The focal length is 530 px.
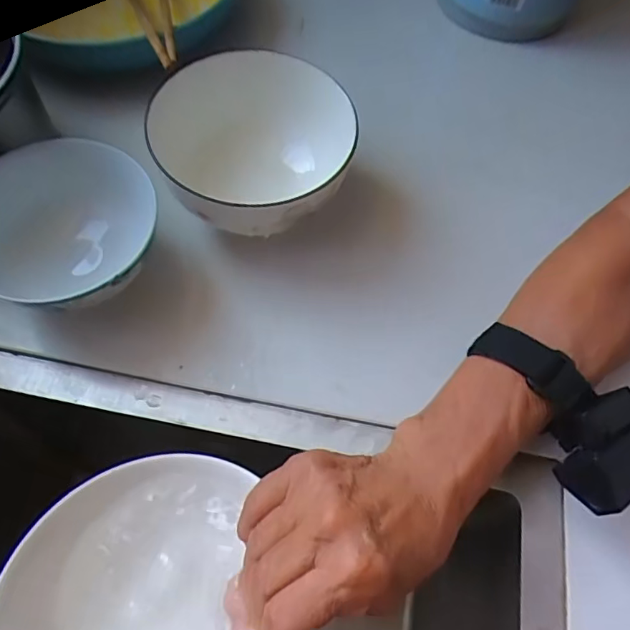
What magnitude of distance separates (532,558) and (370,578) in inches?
5.07

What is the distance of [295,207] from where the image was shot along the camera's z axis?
312 mm

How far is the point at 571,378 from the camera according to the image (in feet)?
0.950

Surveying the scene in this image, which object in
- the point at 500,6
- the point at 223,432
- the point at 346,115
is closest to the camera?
the point at 223,432

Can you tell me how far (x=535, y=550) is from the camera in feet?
0.977

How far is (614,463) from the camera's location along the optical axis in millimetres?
260

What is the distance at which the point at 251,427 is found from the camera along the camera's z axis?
0.322 m

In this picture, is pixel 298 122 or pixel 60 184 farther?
pixel 298 122

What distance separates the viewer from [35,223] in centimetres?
32.4

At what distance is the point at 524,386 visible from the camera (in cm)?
28.8

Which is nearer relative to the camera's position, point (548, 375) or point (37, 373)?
point (548, 375)

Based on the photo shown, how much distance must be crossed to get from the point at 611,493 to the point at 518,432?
0.050 meters

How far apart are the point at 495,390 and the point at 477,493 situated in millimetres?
55

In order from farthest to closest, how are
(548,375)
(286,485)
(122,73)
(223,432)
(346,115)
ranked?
(122,73) > (346,115) > (223,432) > (548,375) > (286,485)

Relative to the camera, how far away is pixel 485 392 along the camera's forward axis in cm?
29.0

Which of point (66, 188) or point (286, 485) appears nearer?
point (286, 485)

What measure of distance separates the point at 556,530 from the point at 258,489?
0.560 ft

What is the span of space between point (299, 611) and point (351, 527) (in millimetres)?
41

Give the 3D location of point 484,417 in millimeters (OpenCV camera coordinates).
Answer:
(91, 55, 284)

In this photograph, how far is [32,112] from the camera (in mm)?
371

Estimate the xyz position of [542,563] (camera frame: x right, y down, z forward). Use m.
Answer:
(0.127, 0.138, 0.295)

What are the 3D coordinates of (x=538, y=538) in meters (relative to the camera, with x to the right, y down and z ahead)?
(0.127, 0.127, 0.300)

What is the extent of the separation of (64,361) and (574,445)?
0.991 ft
